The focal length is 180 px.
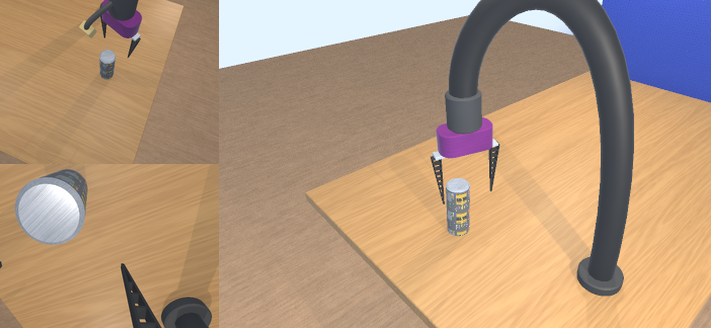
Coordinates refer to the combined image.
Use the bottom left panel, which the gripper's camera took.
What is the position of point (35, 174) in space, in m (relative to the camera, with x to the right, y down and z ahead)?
(-0.102, -0.099, 0.234)

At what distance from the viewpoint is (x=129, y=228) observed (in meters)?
0.28

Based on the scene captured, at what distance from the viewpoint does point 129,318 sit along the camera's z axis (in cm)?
37.1

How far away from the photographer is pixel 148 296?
1.145 ft

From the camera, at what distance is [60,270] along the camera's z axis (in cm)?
30.6

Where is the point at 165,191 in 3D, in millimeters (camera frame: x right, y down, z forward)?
(81, -79, 264)

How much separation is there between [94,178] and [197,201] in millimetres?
156

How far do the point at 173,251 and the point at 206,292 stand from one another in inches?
4.70

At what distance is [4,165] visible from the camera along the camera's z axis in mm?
224

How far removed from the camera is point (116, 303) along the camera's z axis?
0.35 m

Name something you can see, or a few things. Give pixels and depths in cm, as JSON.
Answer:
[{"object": "can", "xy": [52, 207], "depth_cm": 12.5}]

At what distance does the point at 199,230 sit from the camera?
29.7 centimetres

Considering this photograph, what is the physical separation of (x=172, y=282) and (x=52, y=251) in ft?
0.72

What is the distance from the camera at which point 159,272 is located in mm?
327
